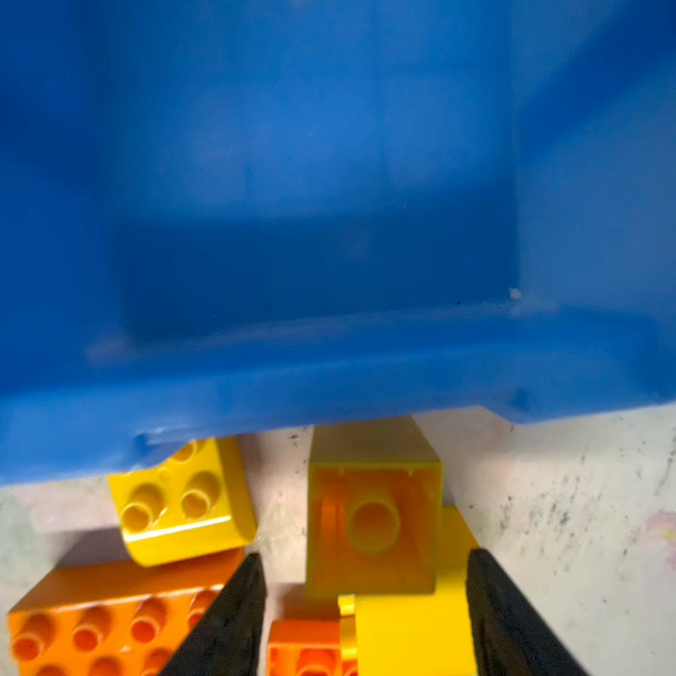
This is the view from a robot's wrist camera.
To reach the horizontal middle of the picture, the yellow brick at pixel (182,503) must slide right.
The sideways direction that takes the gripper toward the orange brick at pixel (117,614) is left.
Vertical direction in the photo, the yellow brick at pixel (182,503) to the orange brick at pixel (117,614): down.
